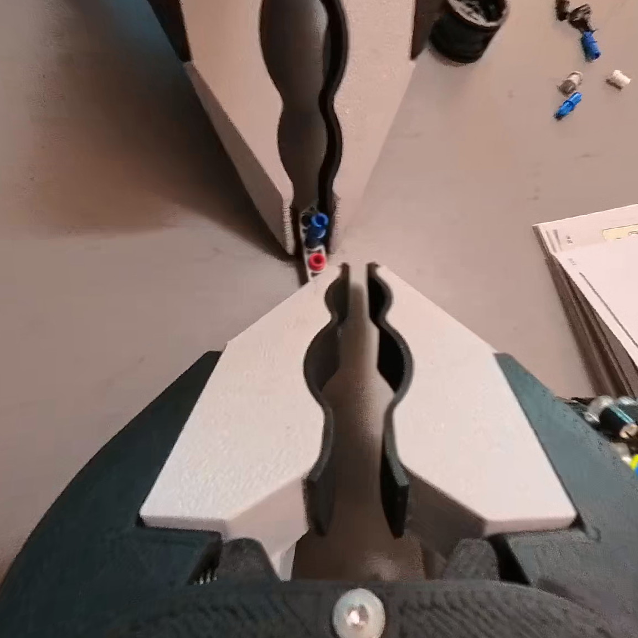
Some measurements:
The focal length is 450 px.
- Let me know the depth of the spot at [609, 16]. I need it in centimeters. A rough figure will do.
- 23 centimeters
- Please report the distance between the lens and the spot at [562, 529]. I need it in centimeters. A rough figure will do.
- 6 centimeters
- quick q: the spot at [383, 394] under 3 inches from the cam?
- no
